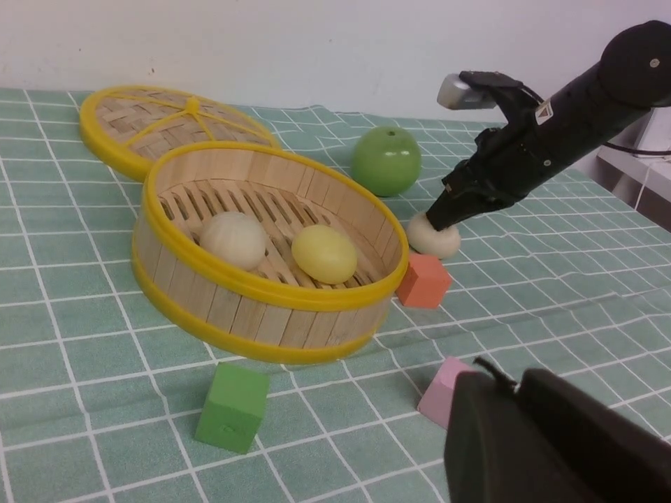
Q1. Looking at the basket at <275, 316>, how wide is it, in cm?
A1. 19.5

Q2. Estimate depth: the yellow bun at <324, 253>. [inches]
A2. 19.2

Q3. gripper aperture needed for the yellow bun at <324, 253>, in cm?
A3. 5.4

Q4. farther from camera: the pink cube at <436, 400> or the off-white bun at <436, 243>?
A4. off-white bun

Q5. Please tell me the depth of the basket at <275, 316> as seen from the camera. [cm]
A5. 42.8

